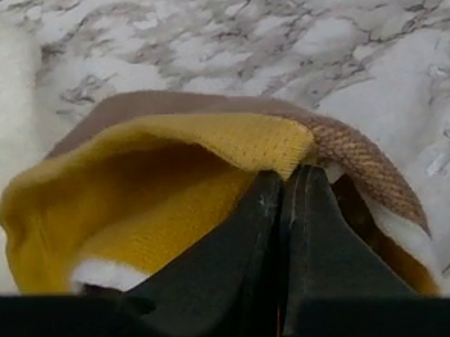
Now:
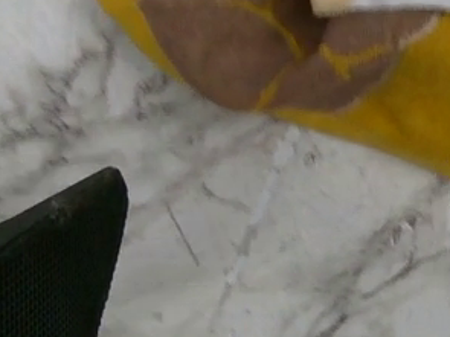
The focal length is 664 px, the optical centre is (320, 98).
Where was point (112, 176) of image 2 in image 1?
on the gripper
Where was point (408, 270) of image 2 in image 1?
out of view
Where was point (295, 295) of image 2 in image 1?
out of view
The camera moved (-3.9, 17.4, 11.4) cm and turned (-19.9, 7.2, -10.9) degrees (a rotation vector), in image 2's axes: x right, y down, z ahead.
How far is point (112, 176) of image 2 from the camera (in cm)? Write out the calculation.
Match in image 1: it moves with the camera, so can't triangulate
Depth by eye ≈ 14.3 cm
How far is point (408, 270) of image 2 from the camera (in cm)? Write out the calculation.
Match in image 1: out of view, so can't triangulate
Depth by eye ≈ 31.8 cm
